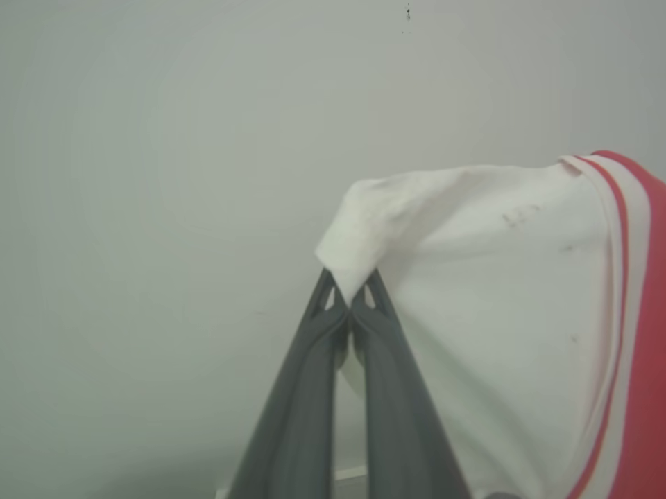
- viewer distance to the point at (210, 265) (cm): 45
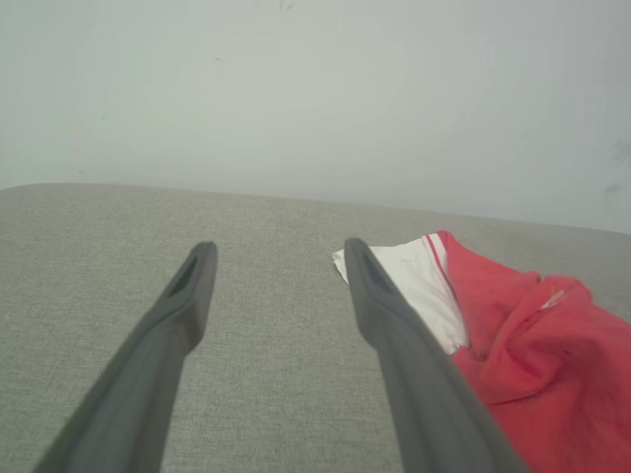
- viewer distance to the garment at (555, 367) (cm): 18
